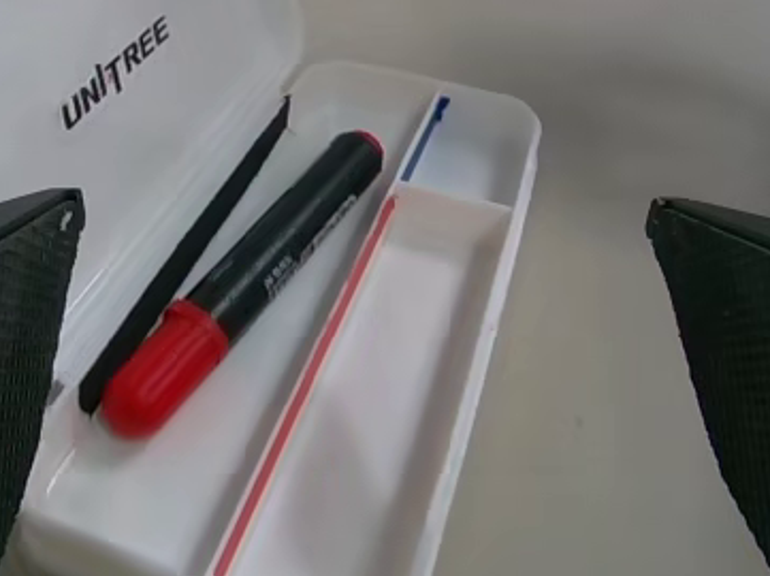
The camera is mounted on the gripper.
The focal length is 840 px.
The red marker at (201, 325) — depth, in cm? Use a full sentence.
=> The distance from the camera to the red marker at (201, 325) is 16.9 centimeters.
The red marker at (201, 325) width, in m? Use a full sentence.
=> The red marker at (201, 325) is approximately 0.014 meters in width.
